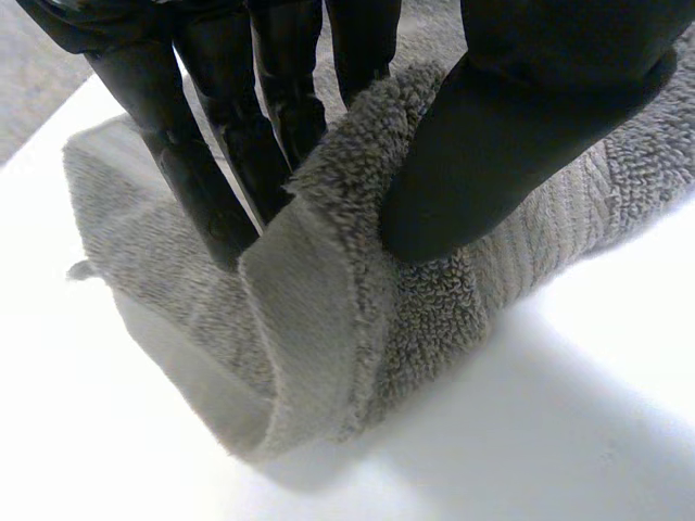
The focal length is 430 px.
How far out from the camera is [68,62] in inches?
21.09

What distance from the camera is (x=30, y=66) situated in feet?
1.686

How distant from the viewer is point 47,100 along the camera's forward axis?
536 mm

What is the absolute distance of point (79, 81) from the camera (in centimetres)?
54.9

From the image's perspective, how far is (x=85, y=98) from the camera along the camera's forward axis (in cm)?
51.8

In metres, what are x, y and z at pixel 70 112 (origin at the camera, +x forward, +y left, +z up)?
(0.520, 0.343, 0.187)

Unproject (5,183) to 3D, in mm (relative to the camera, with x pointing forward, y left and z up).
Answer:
(484, 392, 92)

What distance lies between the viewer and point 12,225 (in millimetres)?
414

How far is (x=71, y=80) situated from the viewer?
543mm

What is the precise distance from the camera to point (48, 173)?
44.5 cm

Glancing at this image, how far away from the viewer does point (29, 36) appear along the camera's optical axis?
1.650 ft

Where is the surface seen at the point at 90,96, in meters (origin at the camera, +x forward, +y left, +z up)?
(0.515, 0.314, 0.205)
